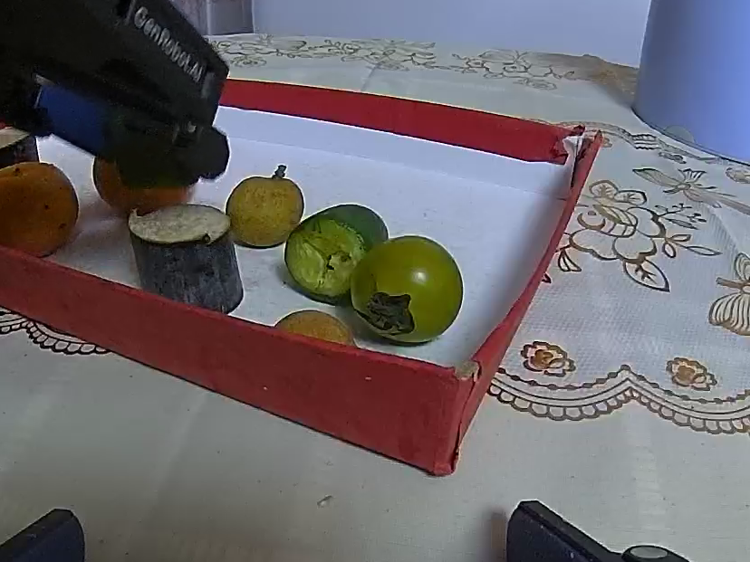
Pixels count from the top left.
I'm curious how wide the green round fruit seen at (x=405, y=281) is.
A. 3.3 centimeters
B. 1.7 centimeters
A
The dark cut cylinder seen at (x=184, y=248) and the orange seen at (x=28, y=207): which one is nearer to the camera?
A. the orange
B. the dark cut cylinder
B
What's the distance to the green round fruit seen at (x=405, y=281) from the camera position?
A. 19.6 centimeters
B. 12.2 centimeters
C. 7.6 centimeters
A
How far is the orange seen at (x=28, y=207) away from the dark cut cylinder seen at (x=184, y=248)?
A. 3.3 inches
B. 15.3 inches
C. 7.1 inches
A
